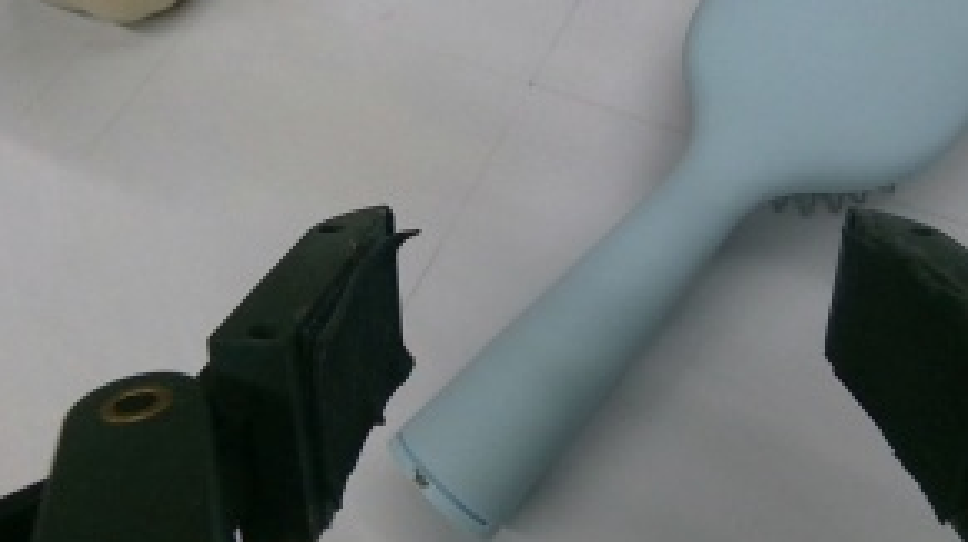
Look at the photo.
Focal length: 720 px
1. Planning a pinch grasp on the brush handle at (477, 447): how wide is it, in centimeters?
About 2.4 centimeters
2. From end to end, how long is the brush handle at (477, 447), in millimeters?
About 94 millimeters
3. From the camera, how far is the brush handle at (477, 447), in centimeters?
About 14.5 centimeters
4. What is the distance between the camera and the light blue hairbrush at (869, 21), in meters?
About 0.170 meters
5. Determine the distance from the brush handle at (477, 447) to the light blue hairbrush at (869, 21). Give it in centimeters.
About 13.2 centimeters
